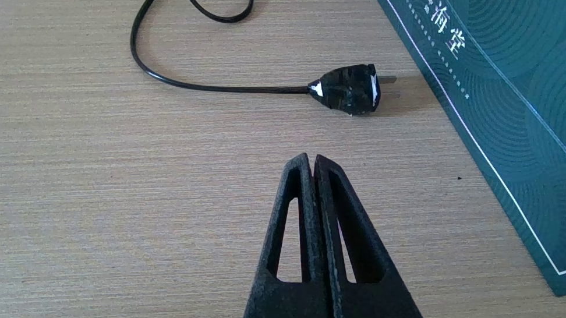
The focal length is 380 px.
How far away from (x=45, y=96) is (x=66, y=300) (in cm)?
14.2

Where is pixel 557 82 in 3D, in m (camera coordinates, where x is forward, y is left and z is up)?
(0.198, -0.143, 0.040)

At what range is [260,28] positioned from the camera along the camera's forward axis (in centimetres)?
30.2

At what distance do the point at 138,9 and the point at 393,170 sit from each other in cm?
23.4

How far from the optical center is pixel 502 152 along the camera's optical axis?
9.55 inches

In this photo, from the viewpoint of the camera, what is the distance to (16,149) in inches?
9.48

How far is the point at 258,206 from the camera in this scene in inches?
9.24

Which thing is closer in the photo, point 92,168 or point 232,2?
point 92,168

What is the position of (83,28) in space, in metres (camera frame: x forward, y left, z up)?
(0.291, 0.154, 0.100)

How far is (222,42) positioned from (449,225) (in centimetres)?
21.0

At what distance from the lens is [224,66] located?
283 mm

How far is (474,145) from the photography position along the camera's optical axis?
263 mm

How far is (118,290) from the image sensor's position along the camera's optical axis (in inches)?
8.07

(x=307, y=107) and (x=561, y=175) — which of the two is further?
(x=307, y=107)

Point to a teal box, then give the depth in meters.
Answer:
[547, 86], 0.204 meters

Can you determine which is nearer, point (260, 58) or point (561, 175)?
point (561, 175)

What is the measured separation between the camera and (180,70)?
279 mm

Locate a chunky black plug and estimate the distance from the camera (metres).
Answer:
(352, 88), 0.257 metres

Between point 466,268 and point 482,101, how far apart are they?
108 mm
